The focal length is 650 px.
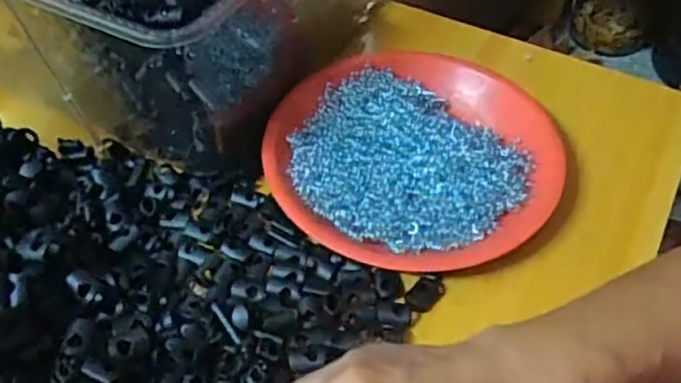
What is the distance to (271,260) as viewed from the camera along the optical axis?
395 millimetres

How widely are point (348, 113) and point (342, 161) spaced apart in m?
0.043

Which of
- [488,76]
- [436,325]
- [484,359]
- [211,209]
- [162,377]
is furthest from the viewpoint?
[488,76]

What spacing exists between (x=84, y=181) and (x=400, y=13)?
310mm

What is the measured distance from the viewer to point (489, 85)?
46.9 cm

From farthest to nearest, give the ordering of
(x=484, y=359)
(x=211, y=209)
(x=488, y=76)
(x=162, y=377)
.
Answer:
(x=488, y=76) → (x=211, y=209) → (x=162, y=377) → (x=484, y=359)

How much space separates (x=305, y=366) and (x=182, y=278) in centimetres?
9.8

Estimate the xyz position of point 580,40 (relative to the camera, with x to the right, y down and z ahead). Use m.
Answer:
(0.476, -0.298, 1.281)

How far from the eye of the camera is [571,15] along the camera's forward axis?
4.264 feet

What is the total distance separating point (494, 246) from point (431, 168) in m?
0.062

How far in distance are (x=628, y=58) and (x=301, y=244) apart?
112.0 centimetres

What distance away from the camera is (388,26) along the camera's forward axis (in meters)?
0.575

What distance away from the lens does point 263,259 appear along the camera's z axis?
39.5cm

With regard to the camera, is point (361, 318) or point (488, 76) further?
point (488, 76)

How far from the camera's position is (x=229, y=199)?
16.91 inches

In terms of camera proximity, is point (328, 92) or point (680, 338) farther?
point (328, 92)

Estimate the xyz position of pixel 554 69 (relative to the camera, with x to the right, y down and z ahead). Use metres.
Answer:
(0.175, -0.099, 0.527)

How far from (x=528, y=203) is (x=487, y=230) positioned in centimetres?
3.3

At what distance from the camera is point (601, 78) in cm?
52.6

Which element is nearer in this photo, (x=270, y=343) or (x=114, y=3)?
(x=270, y=343)

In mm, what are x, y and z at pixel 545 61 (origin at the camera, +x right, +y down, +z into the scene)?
(168, -107, 530)

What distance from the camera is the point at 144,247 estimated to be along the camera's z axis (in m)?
0.394

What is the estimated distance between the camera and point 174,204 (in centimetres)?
42.1
